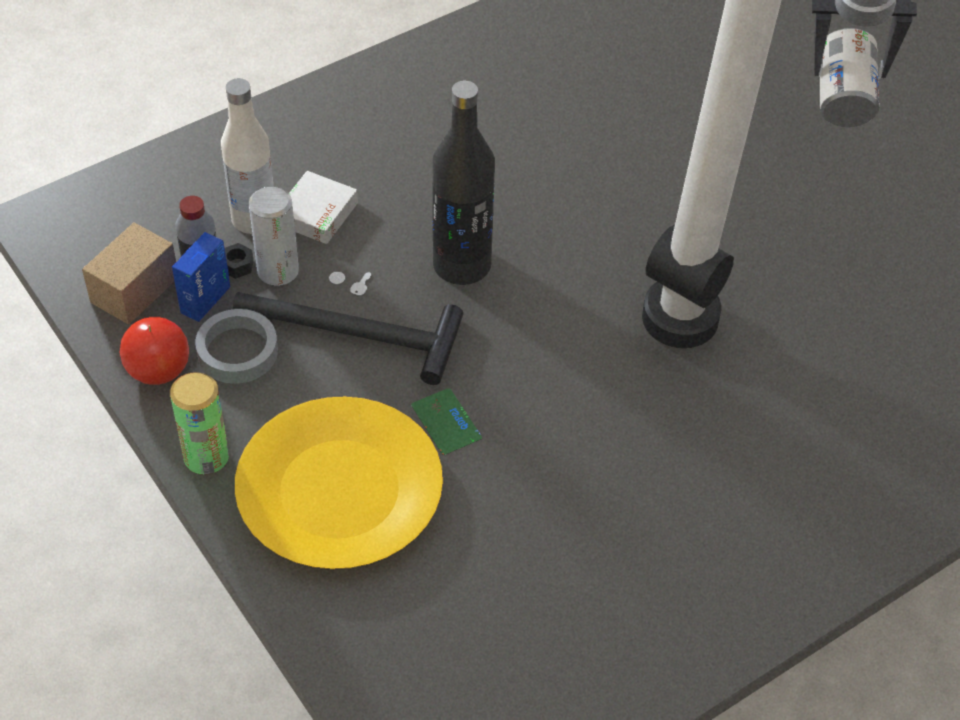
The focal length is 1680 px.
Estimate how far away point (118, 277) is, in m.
2.071
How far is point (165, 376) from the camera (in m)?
2.013
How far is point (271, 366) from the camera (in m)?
2.069
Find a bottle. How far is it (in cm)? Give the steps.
Location: (463, 194)
Opposite edges: (432, 183), (493, 183)
Size in the image = 493 - 432 = 61 px
Real size: about 7.4 cm
Distance from the camera = focal length * real size / size in the image = 1680 * 7.4 / 61 = 203.8 cm
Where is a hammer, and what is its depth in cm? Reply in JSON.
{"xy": [368, 329], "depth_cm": 208.1}
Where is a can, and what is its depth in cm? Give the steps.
Location: (200, 423)
Opposite edges: (177, 428), (222, 419)
Size in the image = sqrt((222 - 177)^2 + (428 - 419)^2) = 46 px
Real size: about 5.1 cm
Distance from the camera = focal length * real size / size in the image = 1680 * 5.1 / 46 = 186.3 cm
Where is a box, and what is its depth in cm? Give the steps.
Location: (130, 273)
Opposite edges: (96, 305), (165, 240)
Size in the image = sqrt((165 - 96)^2 + (305 - 240)^2) = 95 px
Real size: about 12.0 cm
Distance from the camera = focal length * real size / size in the image = 1680 * 12.0 / 95 = 212.2 cm
